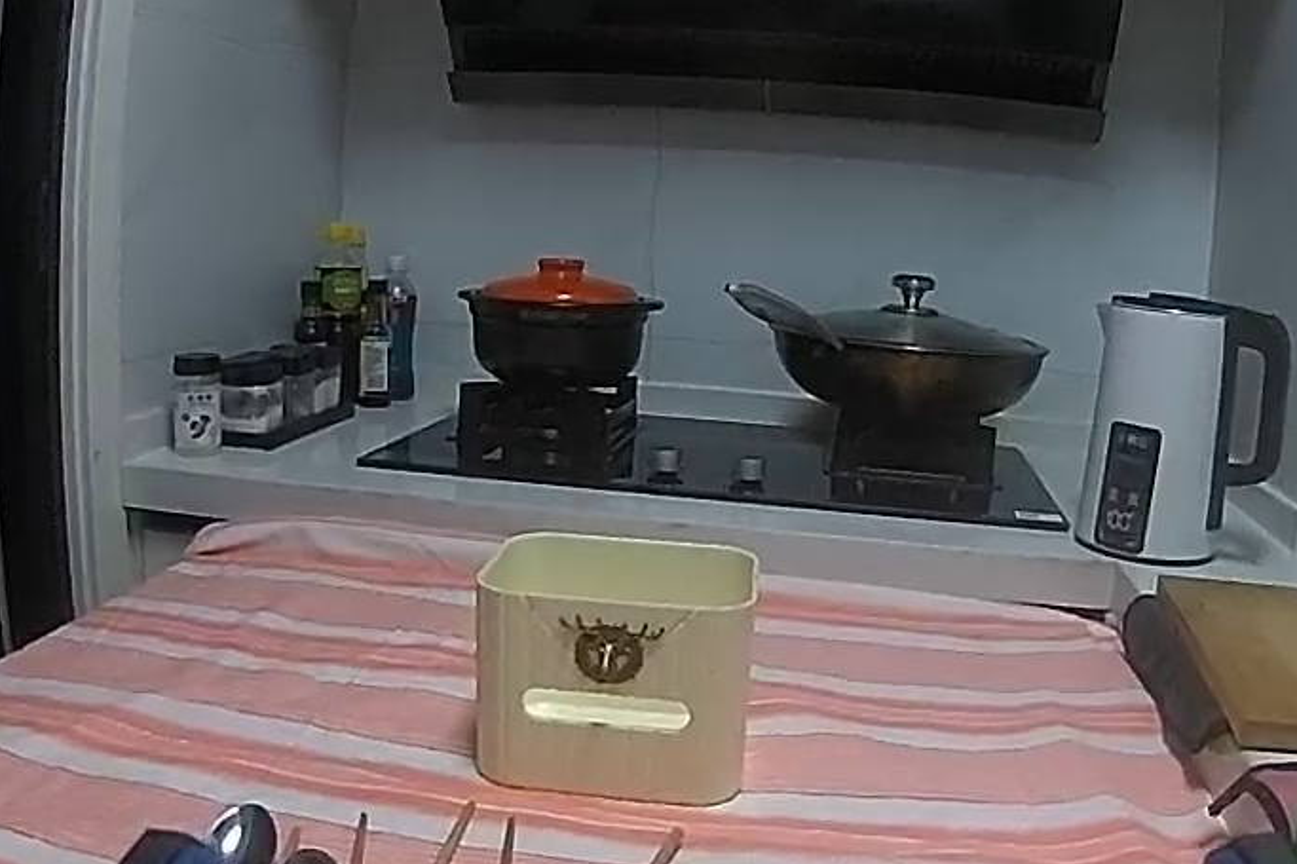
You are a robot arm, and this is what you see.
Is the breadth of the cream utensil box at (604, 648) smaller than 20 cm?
yes

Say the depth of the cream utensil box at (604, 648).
approximately 66.1 cm

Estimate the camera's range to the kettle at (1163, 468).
approximately 102.1 cm

